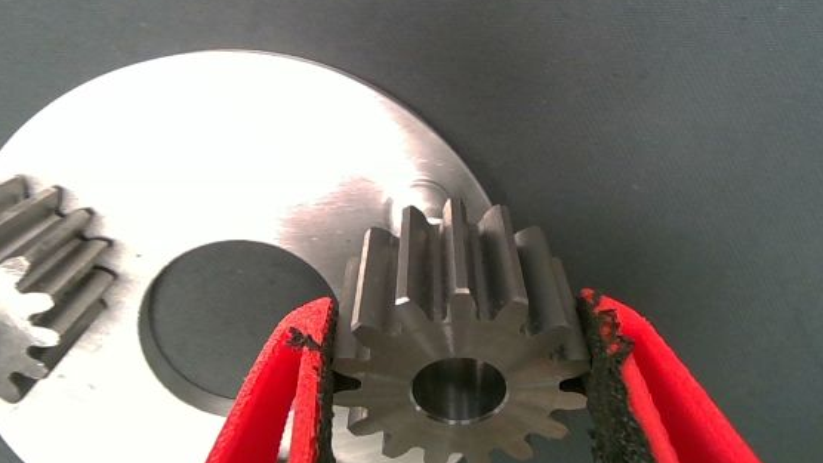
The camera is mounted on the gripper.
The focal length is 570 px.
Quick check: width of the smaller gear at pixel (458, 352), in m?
That'd be about 0.035 metres.

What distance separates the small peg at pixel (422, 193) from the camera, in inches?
Around 5.2 inches.

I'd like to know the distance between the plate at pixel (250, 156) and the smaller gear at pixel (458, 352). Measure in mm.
Somewhere around 71 millimetres.

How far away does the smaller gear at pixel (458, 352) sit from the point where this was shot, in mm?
The camera is 84 millimetres from the smaller gear at pixel (458, 352).

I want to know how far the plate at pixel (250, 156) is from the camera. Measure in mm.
Somewhere near 131 millimetres.

